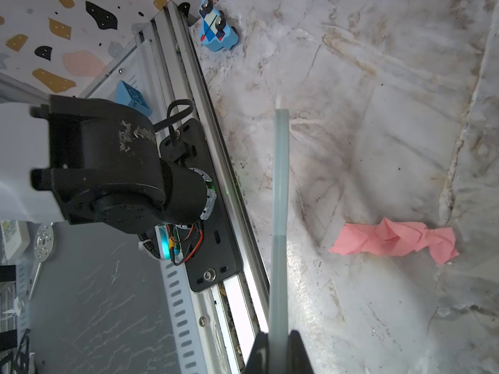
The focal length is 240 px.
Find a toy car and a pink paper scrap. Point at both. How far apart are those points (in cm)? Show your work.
Toy car: pixel (217, 31), depth ≈ 30.4 cm
Pink paper scrap: pixel (395, 239), depth ≈ 20.3 cm
Gap across the image ≈ 29.7 cm
Depth gap = 30.4 - 20.3 = 10.1 cm
Total distance = √(gap across the image² + depth gap²) = √(29.7² + 10.1²) = 31.4 cm
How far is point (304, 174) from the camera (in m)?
0.250
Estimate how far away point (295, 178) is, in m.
0.253
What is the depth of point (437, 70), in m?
0.210
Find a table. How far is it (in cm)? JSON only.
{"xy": [420, 109], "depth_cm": 21.2}
